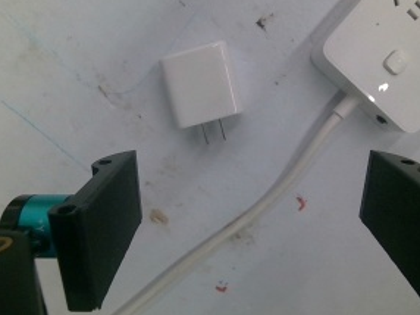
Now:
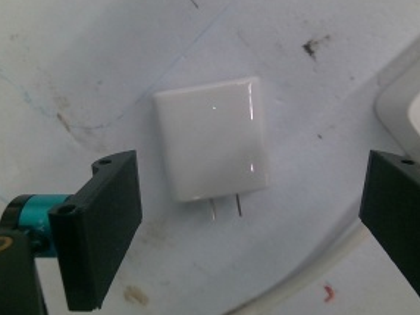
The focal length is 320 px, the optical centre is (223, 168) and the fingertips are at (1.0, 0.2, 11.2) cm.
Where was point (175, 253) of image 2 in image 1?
[184, 180]
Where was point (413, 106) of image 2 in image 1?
[326, 48]
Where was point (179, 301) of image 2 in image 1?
[190, 218]
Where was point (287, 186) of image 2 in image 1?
[258, 121]
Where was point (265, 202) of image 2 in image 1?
[243, 133]
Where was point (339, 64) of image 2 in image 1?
[283, 31]
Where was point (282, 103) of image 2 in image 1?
[247, 63]
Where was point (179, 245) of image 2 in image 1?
[186, 173]
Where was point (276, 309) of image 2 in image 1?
[263, 220]
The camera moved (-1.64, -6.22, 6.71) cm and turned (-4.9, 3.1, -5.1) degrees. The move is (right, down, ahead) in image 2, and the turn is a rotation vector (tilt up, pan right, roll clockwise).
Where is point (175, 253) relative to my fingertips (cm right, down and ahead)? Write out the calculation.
Match in image 1: (184, 180)
Lens distortion: small
Corrected for the turn = (184, 180) rotated by (4.9, -3.1, 5.1) degrees = (167, 148)
Disparity in y = 148 - 253 = -105 px
Pixels from centre = 148 - 168 = -20 px
Depth = (focal length * move down - pixels from centre * move ahead) / disparity = (320 * (-6.22) - (-20) * 6.71) / (-105) = (-1990.4 - (-134.2)) / (-105) = -1856.2 / (-105) = 17.7 cm
Right of the camera = (x - centre x) * depth / focal length = (175 - 223) * 17.7 / 320 = -2.7 cm
Down from the camera = (y - centre y) * depth / focal length = (253 - 168) * 17.7 / 320 = 4.7 cm
Offset = (right, down, depth) - fingertips = (-2.7, 4.7, 17.7) - (1.0, 0.2, 11.2) = (-3.7, 4.5, 6.5) cm
Would closing now pinch that exact spot? no
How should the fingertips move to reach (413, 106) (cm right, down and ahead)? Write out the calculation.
Match in image 1: (326, 48)
Lens distortion: small
Corrected for the turn = (326, 48) rotated by (4.9, -3.1, 5.1) degrees = (322, 27)
Disparity in x = 322 - 413 = -91 px
Pixels from centre = 322 - 223 = 99 px
Depth = (focal length * move right - pixels from centre * move ahead) / disparity = (320 * (-1.64) - 99 * 6.71) / (-91) = (-524.8 - 664.29) / (-91) = -1189.09 / (-91) = 13.1 cm
Right of the camera = (x - centre x) * depth / focal length = (413 - 223) * 13.1 / 320 = 7.8 cm
Down from the camera = (y - centre y) * depth / focal length = (106 - 168) * 13.1 / 320 = -2.5 cm
Offset = (right, down, depth) - fingertips = (7.8, -2.5, 13.1) - (1.0, 0.2, 11.2) = (6.8, -2.7, 1.9) cm
Would closing now pinch that exact spot? no
